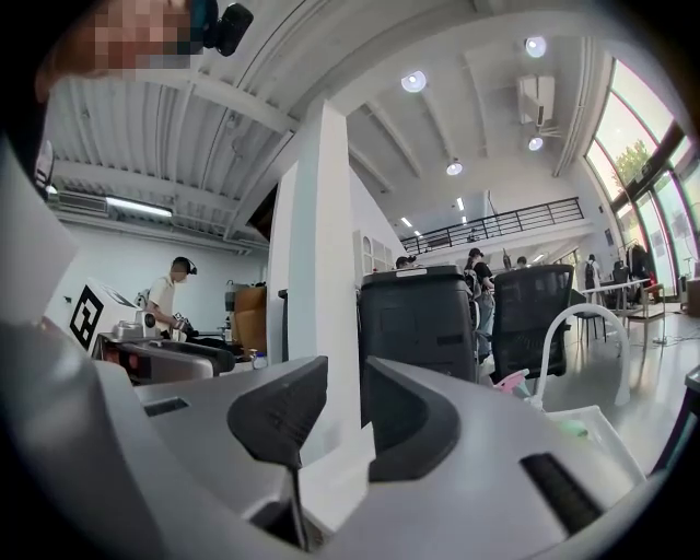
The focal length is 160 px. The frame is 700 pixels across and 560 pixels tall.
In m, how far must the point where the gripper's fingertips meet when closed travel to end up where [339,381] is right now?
0.616

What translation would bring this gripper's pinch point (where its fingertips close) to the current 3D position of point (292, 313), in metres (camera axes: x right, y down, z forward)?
(-0.243, 0.101, 0.568)

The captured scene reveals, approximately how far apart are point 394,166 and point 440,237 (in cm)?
324.4

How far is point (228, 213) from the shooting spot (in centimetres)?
256.2

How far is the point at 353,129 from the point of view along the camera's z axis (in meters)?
4.003

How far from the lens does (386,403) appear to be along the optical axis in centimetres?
7.6

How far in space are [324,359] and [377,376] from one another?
0.119 ft

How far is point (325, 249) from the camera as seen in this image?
658 mm

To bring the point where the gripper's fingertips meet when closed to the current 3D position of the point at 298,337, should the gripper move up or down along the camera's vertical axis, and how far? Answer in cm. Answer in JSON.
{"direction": "down", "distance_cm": 19.3}

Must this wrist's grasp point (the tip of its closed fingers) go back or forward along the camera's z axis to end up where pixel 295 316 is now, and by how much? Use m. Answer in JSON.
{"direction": "forward", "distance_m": 0.549}

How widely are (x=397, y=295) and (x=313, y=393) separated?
69.3 cm

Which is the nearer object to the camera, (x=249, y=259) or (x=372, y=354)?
(x=372, y=354)

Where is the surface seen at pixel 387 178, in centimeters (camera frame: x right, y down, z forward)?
(150.2, -405.2, 615.2)

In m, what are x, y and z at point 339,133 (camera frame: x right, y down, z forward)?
(-0.078, -0.969, 0.913)

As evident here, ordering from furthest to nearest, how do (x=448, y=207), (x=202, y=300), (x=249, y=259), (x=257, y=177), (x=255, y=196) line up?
(x=448, y=207) → (x=249, y=259) → (x=202, y=300) → (x=255, y=196) → (x=257, y=177)

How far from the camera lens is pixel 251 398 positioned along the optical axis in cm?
4.5

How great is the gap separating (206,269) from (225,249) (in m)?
0.613

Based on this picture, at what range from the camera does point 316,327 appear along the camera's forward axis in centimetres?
56.9

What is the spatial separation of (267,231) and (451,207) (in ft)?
20.778

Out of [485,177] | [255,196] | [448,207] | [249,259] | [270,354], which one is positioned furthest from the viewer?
[448,207]

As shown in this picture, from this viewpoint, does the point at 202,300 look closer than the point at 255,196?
No

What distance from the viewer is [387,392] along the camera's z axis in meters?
0.077

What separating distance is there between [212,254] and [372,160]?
576.8 centimetres

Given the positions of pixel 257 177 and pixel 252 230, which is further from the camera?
pixel 252 230

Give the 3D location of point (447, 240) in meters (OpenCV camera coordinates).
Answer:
(3.624, -1.392, 5.623)

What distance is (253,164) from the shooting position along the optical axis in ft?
5.546

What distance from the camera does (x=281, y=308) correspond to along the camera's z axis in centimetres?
145.4
